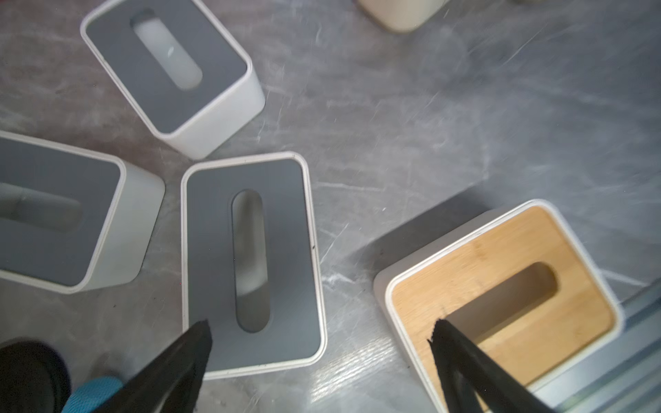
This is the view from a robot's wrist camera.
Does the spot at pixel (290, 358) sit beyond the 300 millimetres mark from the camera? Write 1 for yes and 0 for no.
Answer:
0
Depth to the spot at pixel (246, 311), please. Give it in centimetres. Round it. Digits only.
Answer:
21
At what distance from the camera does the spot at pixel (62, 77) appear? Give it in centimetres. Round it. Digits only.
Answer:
31
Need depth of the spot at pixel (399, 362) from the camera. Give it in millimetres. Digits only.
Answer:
246
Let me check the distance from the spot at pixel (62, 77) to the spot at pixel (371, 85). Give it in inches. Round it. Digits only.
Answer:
16
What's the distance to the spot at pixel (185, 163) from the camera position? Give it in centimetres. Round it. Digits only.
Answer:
29
